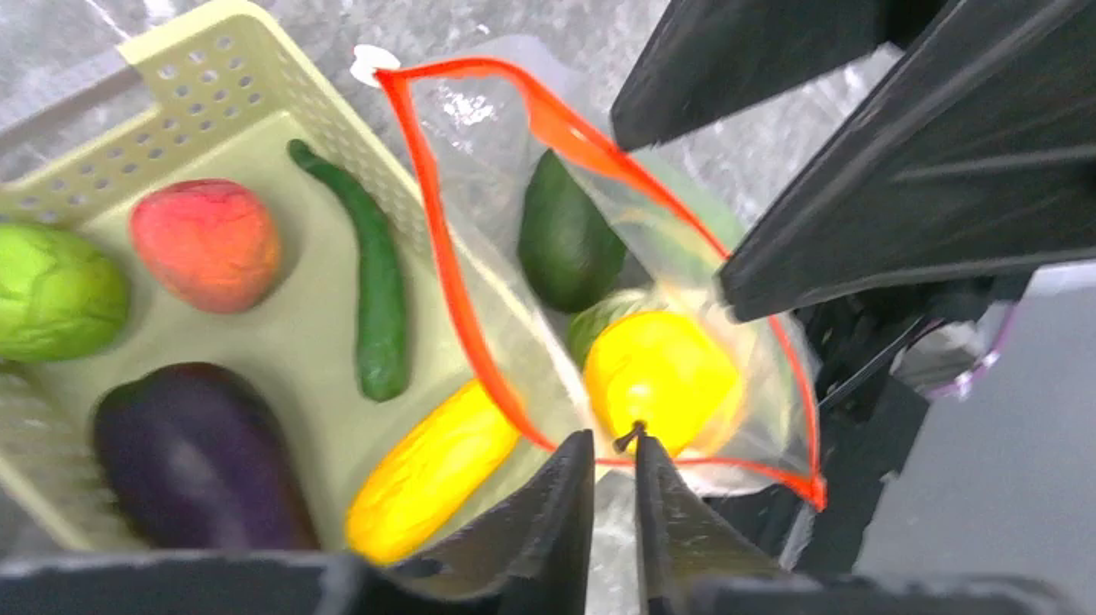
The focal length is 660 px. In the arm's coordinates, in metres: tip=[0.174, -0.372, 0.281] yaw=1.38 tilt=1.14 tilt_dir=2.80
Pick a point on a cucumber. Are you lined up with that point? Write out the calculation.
Cucumber: at (380, 289)
Spot straight below the gripper: (500, 491)
Gap right in the image ≈ -0.075 m
Gap up in the image ≈ 0.108 m
Image right, in the arm's axes = (cos(yaw), sin(yaw)) = (cos(1.38), sin(1.38)) = (0.190, 0.982)
Image up, in the arm's axes = (-sin(yaw), cos(yaw)) = (-0.982, 0.190)
Move = gap right * image right + gap up * image up = -0.075 * (0.190, 0.982) + 0.108 * (-0.982, 0.190) = (-0.120, -0.053) m
New position = tip + move = (0.174, -0.372) + (-0.120, -0.053) = (0.054, -0.425) m
Distance to move = sqrt((-0.120)^2 + (-0.053)^2) = 0.131 m
Lined up (within 0.02 m)? 0.131 >= 0.02, so no
